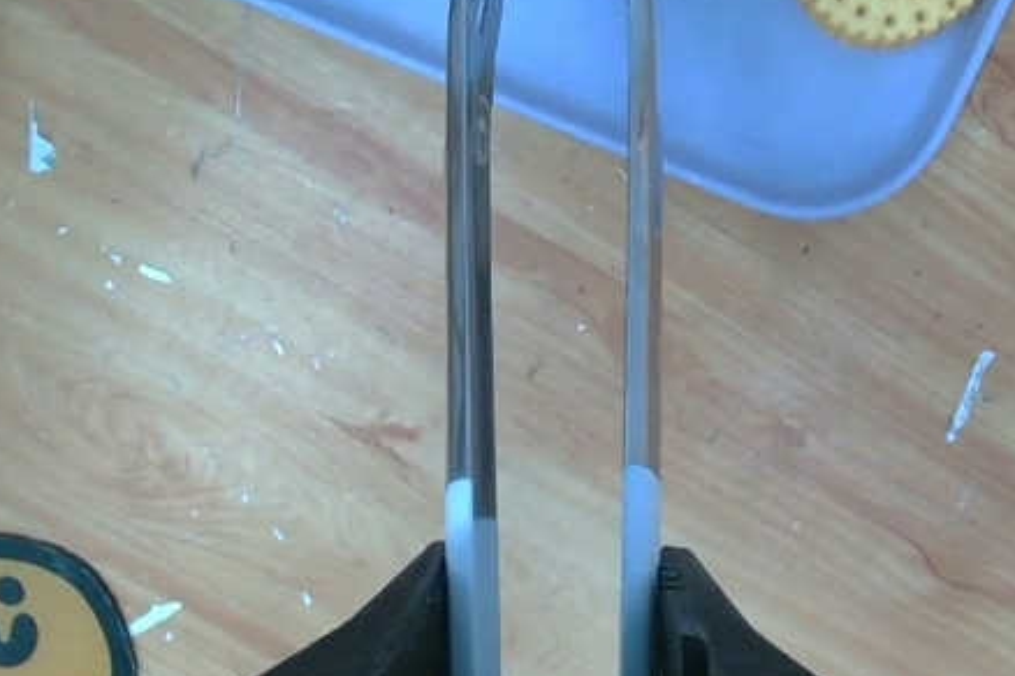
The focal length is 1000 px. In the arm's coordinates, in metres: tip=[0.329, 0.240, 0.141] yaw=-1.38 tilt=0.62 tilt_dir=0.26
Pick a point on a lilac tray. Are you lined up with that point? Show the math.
Lilac tray: pixel (805, 121)
Going straight down, the gripper lands at: (606, 399)
Error right in the image ≈ 0.048 m
Error up in the image ≈ 0.071 m
Image right, in the arm's axes = (cos(yaw), sin(yaw)) = (cos(-1.38), sin(-1.38)) = (0.190, -0.982)
Image up, in the arm's axes = (-sin(yaw), cos(yaw)) = (0.982, 0.190)
Move = error right · image right + error up · image up = 0.048 · (0.190, -0.982) + 0.071 · (0.982, 0.190) = (0.079, -0.034) m
Target = tip + move = (0.329, 0.240) + (0.079, -0.034) = (0.408, 0.206) m
Length of the move = √(0.079² + (-0.034)²) = 0.086 m
Lined up (within 0.02 m)? 0.086 ≥ 0.02, so no
